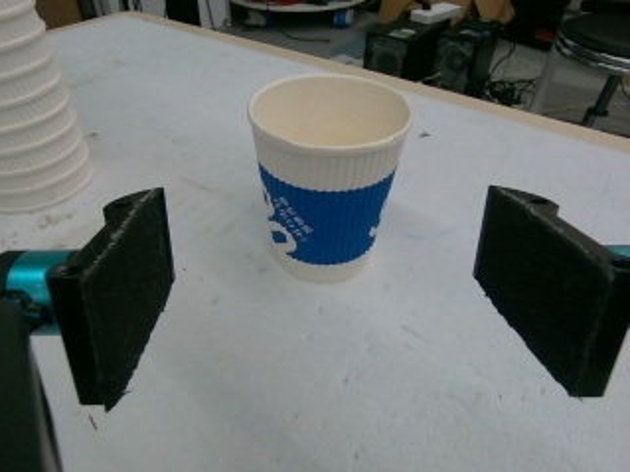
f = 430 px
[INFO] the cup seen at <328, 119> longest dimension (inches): 4.4
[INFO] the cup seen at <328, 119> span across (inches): 2.5
